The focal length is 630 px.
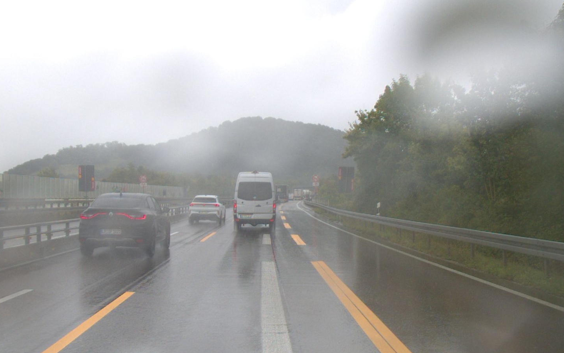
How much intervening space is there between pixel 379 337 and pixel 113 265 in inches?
320

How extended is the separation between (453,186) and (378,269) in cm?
531

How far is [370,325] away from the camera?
7568mm

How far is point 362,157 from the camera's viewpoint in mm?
50752

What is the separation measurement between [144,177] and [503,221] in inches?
1946

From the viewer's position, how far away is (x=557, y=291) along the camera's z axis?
1054cm

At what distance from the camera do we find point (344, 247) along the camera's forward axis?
225 ft

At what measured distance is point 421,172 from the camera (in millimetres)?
35213

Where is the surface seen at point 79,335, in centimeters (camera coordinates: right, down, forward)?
(-222, 165, 688)

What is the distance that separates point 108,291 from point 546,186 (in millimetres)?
13441

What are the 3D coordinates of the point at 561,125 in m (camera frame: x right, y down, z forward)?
(8.39, -1.45, 19.09)

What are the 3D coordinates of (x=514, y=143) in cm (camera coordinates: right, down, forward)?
(956, -129, 2613)

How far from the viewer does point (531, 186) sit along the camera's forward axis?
1988 cm

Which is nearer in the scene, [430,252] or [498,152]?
[430,252]

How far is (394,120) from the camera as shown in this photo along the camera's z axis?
45094 millimetres

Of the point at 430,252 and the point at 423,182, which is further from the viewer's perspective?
the point at 423,182

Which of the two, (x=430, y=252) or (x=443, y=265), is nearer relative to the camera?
(x=443, y=265)

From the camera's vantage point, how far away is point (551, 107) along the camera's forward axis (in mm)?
19379

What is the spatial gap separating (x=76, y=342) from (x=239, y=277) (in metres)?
21.8

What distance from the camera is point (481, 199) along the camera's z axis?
2572 cm

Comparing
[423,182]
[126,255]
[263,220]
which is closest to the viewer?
[126,255]

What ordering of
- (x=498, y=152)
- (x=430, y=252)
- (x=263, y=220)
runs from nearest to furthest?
(x=430, y=252), (x=498, y=152), (x=263, y=220)

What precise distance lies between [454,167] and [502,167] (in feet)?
16.1
